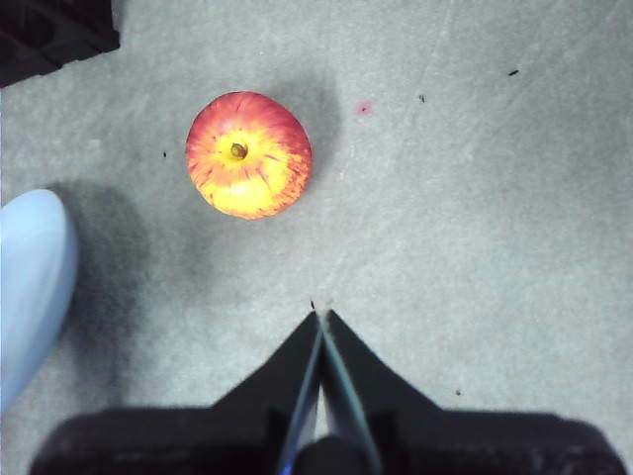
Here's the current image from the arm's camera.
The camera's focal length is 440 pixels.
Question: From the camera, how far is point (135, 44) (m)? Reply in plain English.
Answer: The depth of point (135, 44) is 0.365 m.

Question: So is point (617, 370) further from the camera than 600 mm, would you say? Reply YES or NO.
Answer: NO

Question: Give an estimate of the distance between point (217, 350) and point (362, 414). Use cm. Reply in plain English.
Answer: Measured point to point, point (217, 350) and point (362, 414) are 26.7 cm apart.

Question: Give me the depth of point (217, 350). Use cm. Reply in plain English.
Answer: The range from the camera to point (217, 350) is 32.5 cm.

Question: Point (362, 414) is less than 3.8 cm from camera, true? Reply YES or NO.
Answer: NO

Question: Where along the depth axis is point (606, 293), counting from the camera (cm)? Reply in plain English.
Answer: The distance between the lens and point (606, 293) is 24.2 cm.

